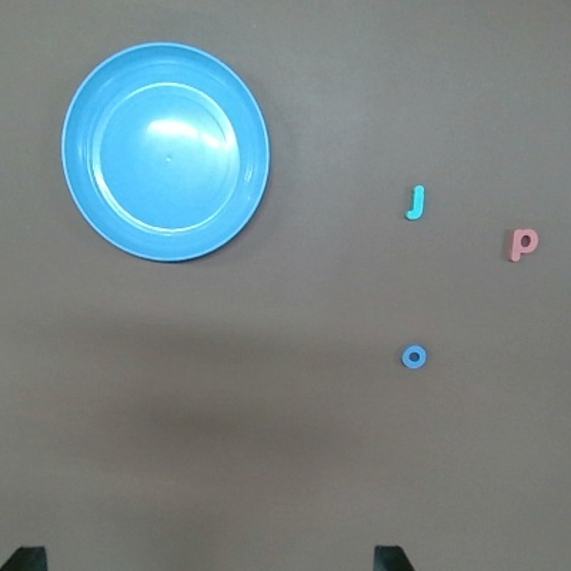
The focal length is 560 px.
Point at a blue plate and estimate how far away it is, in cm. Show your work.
Location: (164, 134)
Opposite edges: (89, 75), (242, 228)
Apparent span = √((242 − 89)² + (228 − 75)²) = 216 px
Real span ≈ 19.8 cm
Depth = focal length × real span ÷ apparent span = 560 × 19.8 ÷ 216 = 51.3 cm
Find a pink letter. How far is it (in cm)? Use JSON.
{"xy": [523, 236], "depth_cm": 55.6}
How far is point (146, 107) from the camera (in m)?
0.531
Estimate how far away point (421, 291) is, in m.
0.575
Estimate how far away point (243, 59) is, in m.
0.526
